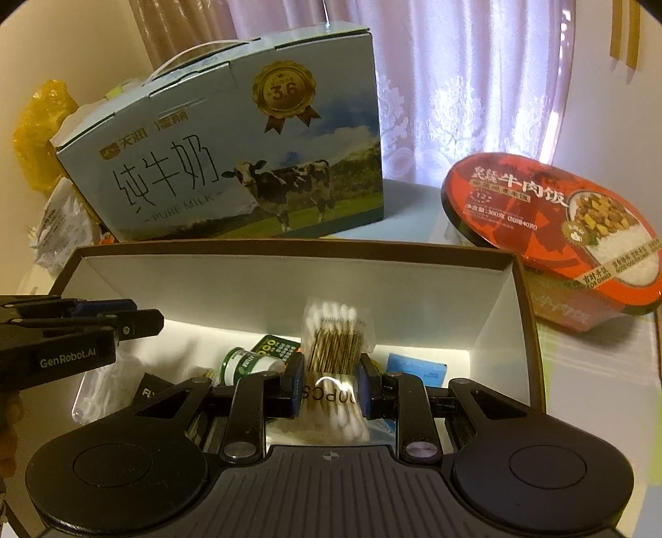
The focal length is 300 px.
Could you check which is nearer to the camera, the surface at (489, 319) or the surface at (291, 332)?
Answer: The surface at (489, 319)
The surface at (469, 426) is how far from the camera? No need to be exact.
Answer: 6 centimeters
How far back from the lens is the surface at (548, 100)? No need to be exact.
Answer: 68 centimeters
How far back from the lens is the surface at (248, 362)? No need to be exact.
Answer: 19 centimeters
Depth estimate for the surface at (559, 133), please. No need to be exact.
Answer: 75 centimeters
